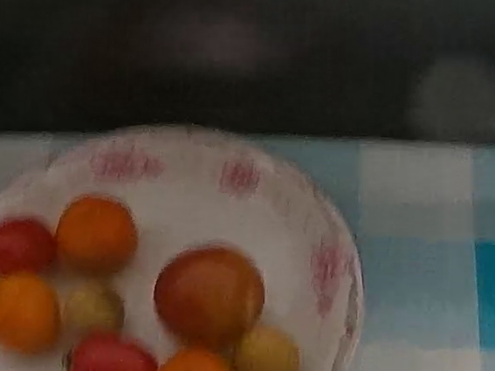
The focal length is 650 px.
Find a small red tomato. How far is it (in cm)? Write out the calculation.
Pixel: (18, 243)
Edge pixels: (17, 219), (22, 271)
Size in the image = sqrt((22 - 17)^2 + (271 - 219)^2) = 52 px
Physical size: about 2.3 cm
Distance = focal length * physical size / size in the image = 650 * 2.3 / 52 = 28.7 cm
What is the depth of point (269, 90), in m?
0.298
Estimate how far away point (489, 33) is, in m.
0.242
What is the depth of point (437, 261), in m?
0.274
